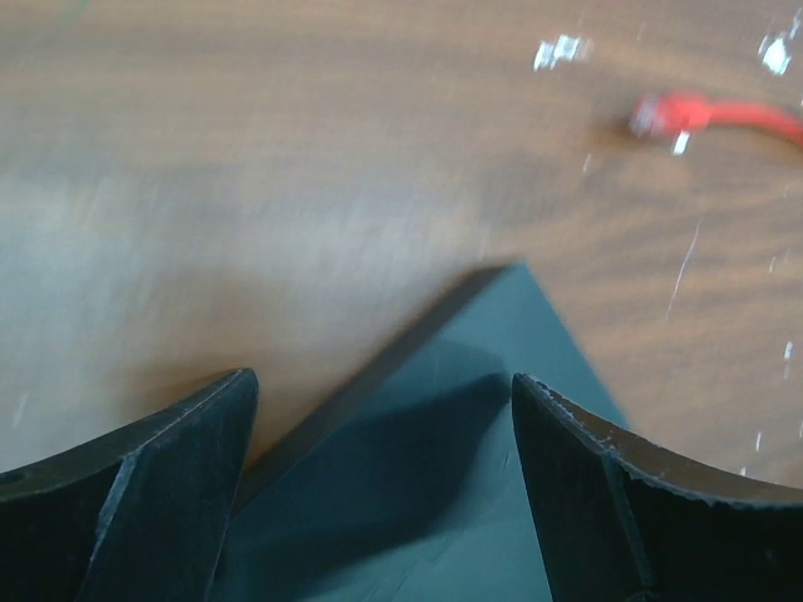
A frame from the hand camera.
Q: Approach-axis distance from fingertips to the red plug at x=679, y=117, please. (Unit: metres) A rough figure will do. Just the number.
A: 0.10
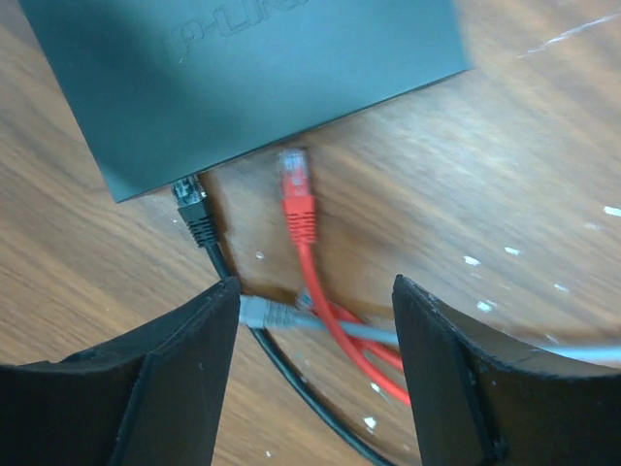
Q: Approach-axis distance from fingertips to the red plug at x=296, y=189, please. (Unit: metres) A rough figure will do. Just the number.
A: 0.05
